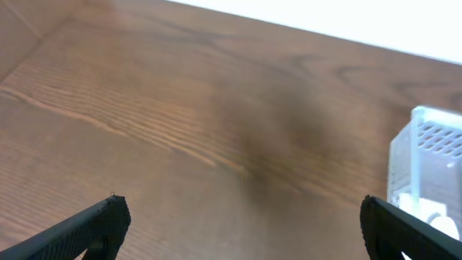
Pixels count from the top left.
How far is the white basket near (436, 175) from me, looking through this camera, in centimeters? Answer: about 37.4 cm
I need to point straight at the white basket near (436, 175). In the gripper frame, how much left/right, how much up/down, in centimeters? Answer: 29.5 cm to the right, then 16.4 cm down
